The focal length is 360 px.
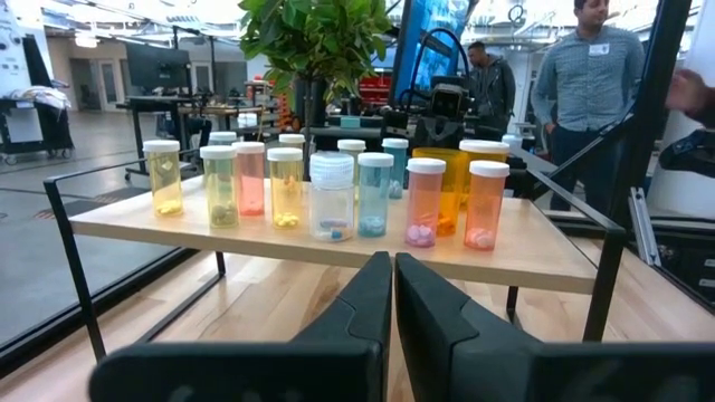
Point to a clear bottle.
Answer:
(333, 195)

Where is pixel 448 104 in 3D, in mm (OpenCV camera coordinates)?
(130, -148, 535)

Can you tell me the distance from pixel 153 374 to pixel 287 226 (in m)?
0.263

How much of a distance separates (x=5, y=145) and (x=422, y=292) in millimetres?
5058

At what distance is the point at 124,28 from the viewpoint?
3820mm

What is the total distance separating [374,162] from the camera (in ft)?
0.845

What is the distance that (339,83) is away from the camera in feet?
2.172

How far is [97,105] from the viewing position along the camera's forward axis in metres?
4.075

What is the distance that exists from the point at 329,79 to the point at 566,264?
21.06 inches

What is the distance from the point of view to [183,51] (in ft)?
12.042

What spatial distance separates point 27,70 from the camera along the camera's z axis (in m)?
3.702

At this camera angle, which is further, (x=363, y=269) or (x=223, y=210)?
(x=223, y=210)

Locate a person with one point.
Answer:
[591,77]

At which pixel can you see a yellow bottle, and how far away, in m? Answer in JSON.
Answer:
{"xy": [162, 176], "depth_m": 0.301}

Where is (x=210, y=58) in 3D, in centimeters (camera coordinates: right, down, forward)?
(-155.1, -150.9, 372.0)

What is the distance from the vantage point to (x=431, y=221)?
265 millimetres

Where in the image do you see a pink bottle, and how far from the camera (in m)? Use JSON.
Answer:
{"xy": [426, 201], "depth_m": 0.261}

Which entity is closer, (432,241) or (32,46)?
(432,241)

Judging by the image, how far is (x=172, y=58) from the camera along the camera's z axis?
144.08 inches

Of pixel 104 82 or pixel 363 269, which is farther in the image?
pixel 104 82

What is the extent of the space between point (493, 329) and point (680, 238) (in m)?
0.907
